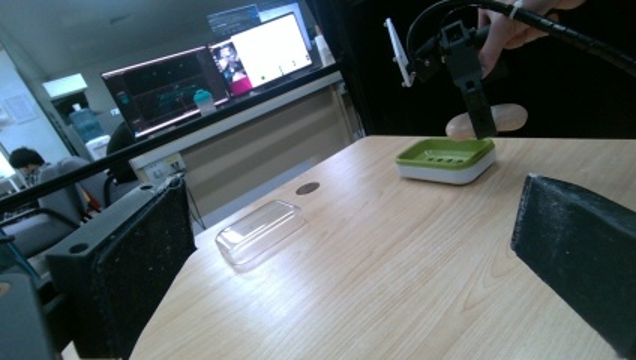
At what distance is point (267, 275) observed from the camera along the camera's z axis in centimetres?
42.8

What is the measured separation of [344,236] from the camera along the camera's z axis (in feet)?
1.469

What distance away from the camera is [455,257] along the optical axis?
0.337 metres

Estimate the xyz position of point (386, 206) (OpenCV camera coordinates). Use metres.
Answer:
(0.100, 0.038, 0.479)

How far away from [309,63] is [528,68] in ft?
4.595

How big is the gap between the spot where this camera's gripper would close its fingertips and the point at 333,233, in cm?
35.8

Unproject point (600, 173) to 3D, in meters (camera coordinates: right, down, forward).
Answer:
(0.328, -0.008, 0.375)

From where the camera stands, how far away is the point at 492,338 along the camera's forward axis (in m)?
0.246

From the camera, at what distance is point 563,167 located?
410mm

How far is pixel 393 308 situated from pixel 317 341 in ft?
0.256

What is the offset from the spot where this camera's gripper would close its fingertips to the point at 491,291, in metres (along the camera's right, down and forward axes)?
(0.142, 0.096, 0.172)

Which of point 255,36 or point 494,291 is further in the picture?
point 255,36

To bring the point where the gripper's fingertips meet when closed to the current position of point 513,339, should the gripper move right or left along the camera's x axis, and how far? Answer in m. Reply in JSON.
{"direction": "right", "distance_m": 0.135}

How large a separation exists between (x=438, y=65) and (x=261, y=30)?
169.3cm

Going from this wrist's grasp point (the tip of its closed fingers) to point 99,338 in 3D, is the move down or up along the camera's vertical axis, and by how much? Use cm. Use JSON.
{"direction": "down", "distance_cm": 2.7}

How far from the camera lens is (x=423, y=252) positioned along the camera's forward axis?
36.0cm

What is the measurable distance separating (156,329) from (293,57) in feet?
5.833

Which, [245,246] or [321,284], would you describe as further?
[245,246]

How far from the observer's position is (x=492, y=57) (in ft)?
1.136

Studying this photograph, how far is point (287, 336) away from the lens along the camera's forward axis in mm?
322

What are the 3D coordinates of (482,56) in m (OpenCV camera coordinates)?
(0.178, -0.134, 0.350)

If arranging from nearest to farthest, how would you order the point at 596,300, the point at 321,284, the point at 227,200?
the point at 596,300
the point at 321,284
the point at 227,200

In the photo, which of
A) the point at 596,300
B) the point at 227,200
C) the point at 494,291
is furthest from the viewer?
the point at 227,200

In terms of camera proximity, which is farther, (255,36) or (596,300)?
(255,36)

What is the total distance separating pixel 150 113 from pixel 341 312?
4.505 ft

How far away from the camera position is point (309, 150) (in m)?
1.698

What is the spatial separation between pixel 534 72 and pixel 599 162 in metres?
0.413
